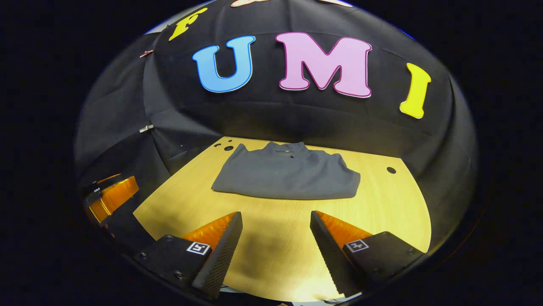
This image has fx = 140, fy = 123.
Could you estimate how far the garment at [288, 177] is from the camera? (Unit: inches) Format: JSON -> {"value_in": 19.1}
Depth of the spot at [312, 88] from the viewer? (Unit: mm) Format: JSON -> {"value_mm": 455}
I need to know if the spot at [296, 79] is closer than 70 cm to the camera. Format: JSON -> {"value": true}
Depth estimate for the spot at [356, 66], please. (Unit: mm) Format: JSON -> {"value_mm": 321}
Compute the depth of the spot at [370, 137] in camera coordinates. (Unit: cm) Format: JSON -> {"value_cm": 54.0}
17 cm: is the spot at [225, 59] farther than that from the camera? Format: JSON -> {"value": true}
